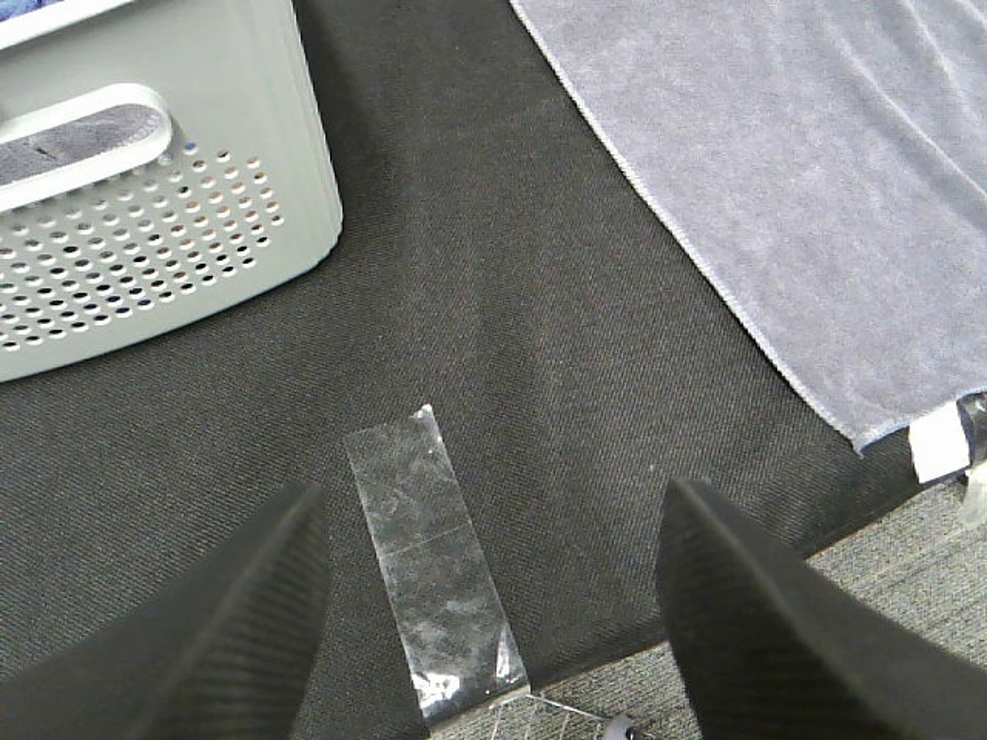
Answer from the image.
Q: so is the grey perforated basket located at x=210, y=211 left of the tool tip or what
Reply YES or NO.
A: YES
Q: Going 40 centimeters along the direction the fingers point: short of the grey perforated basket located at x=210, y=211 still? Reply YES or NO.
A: NO
